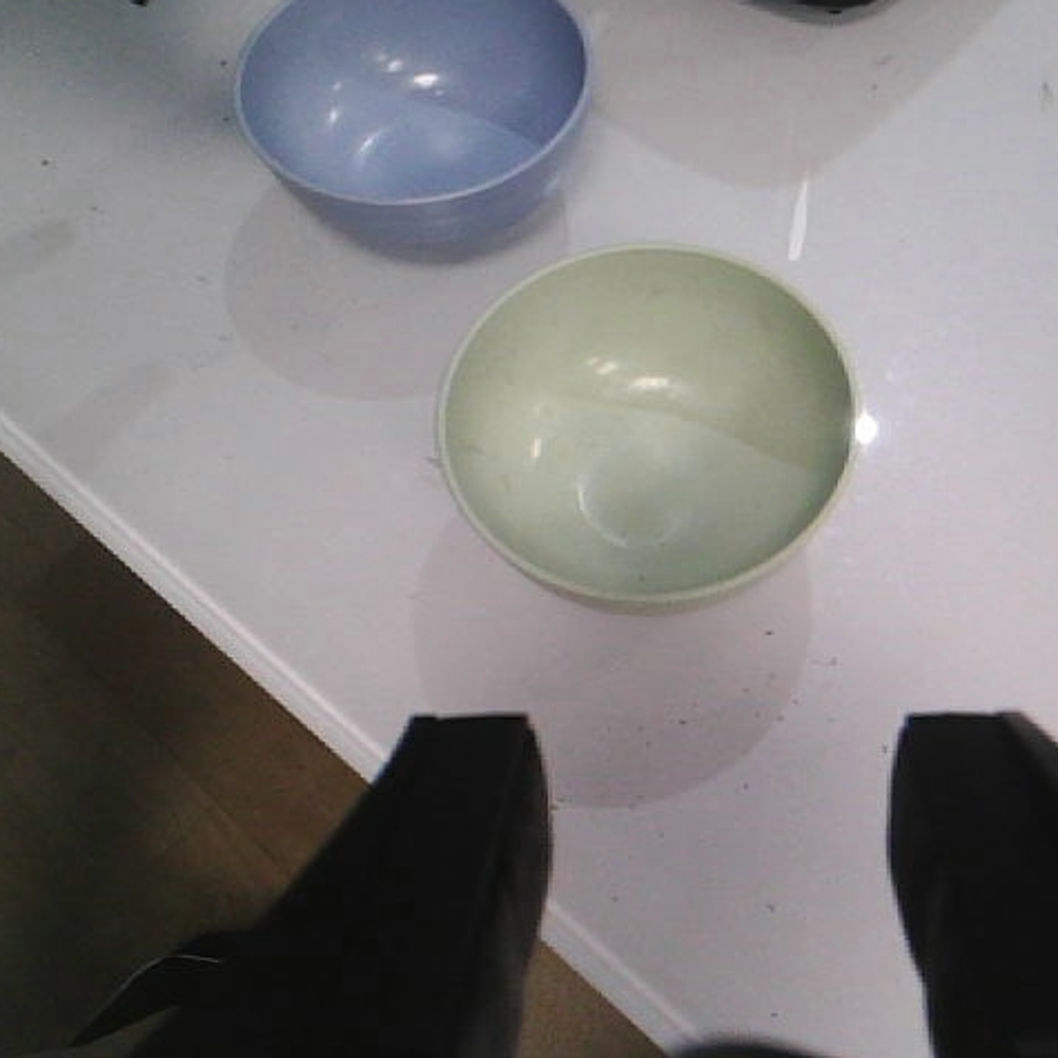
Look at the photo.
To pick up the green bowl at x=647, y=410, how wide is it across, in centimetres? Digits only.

12.7

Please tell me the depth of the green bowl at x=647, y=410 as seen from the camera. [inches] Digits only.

15.4

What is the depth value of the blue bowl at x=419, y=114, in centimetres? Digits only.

48.0

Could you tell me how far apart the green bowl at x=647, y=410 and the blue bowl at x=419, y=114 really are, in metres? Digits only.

0.192

